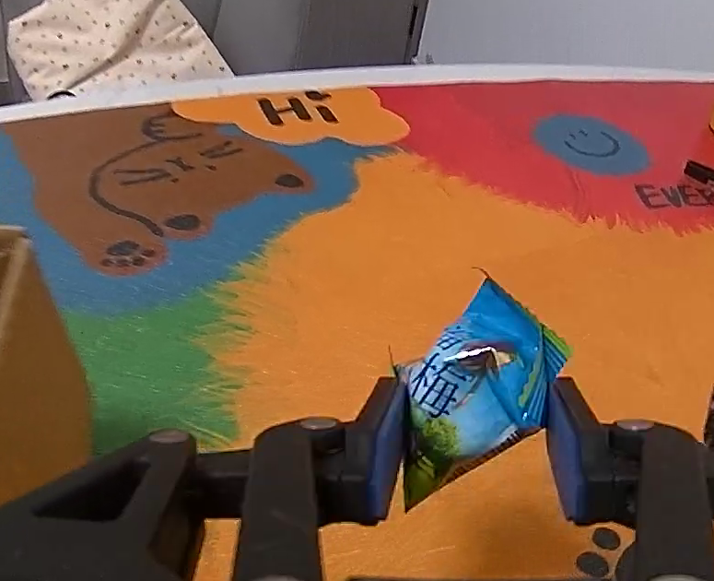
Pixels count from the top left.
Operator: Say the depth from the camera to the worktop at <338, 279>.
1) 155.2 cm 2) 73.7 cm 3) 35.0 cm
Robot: 3
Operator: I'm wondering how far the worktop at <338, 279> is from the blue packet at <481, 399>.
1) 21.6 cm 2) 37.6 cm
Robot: 1
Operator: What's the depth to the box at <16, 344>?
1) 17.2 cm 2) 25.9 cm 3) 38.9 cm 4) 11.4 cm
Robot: 1
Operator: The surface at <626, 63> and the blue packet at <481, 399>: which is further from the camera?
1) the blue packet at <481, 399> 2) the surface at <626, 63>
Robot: 2
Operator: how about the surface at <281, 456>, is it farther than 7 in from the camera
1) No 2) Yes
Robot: 1
